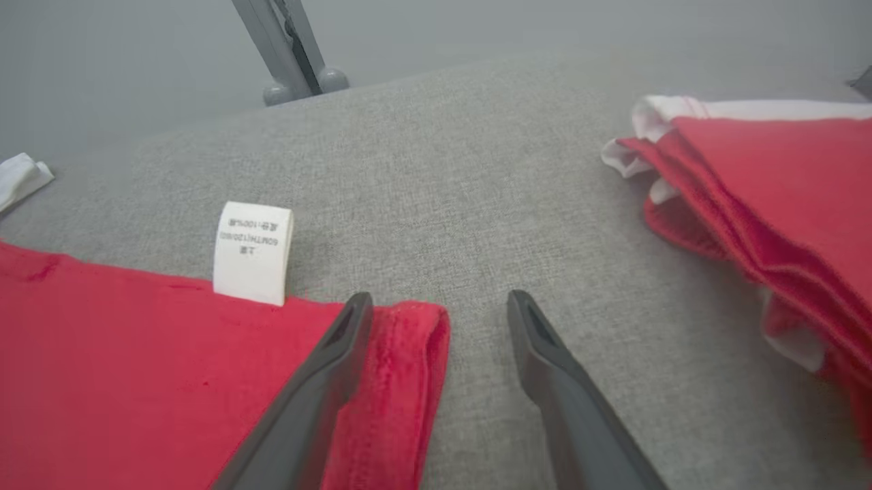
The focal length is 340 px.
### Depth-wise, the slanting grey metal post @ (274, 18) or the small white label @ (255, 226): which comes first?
the small white label

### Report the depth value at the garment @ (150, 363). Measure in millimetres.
about 109 mm

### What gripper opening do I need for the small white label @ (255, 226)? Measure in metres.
about 0.027 m

